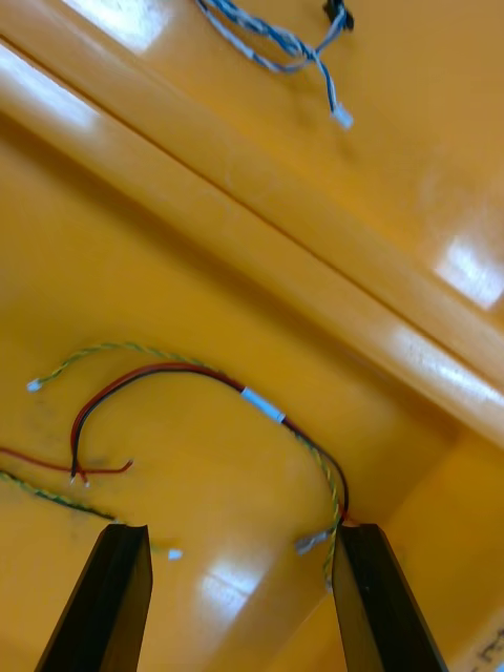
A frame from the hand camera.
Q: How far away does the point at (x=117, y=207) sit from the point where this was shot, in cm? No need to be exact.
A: 17 cm
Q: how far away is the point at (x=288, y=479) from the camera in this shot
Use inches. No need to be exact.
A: 8 in
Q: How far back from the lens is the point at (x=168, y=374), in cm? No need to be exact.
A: 19 cm
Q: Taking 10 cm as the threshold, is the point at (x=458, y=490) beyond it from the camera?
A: yes
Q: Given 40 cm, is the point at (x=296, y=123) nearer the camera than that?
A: yes
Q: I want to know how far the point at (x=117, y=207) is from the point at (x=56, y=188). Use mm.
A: 26 mm
